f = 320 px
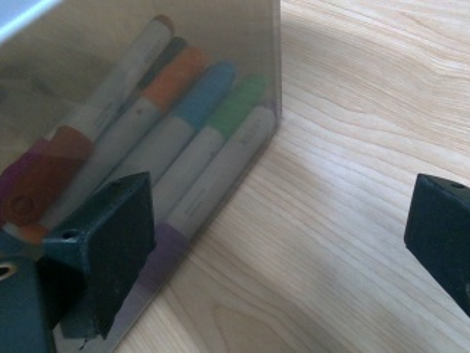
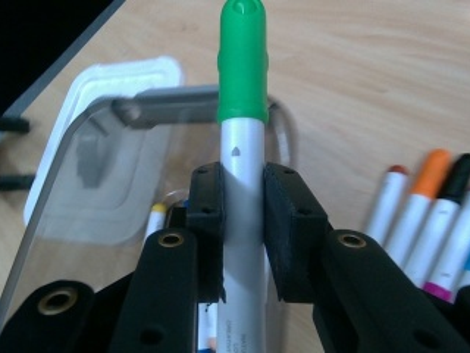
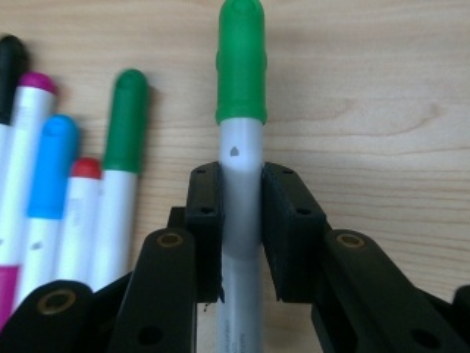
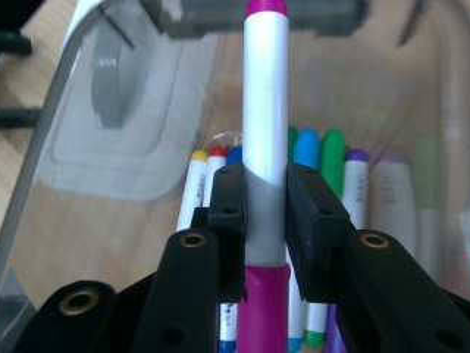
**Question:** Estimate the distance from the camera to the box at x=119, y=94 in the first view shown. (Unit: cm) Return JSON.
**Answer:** {"answer_cm": 10.0}

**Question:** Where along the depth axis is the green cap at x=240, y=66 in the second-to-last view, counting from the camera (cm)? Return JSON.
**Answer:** {"answer_cm": 10.0}

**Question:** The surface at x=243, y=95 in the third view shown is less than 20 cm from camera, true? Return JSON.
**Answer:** {"answer": true}

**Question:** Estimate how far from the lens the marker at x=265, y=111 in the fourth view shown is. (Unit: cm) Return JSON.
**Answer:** {"answer_cm": 9.4}

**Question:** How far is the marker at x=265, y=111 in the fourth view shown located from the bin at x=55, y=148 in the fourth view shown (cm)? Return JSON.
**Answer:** {"answer_cm": 10.6}

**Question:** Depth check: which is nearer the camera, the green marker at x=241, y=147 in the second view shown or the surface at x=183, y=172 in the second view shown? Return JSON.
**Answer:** {"answer": "green marker at x=241, y=147 in the second view shown"}

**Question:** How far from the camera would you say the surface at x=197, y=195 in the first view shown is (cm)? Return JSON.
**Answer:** {"answer_cm": 14.8}

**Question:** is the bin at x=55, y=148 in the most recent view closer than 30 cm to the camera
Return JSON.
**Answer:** {"answer": true}

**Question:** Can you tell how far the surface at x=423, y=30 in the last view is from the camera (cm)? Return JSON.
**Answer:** {"answer_cm": 10.8}

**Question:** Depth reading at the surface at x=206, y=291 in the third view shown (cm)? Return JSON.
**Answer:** {"answer_cm": 8.2}

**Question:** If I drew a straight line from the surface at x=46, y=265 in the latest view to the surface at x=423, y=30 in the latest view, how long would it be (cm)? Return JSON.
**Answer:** {"answer_cm": 19.0}

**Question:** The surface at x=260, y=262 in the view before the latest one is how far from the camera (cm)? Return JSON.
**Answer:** {"answer_cm": 9.7}

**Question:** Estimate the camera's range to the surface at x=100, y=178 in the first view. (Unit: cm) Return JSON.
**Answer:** {"answer_cm": 9.0}

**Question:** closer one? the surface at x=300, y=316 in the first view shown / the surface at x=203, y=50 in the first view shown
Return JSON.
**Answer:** {"answer": "surface at x=203, y=50 in the first view shown"}

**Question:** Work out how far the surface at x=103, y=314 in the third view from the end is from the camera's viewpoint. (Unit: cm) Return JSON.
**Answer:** {"answer_cm": 6.2}

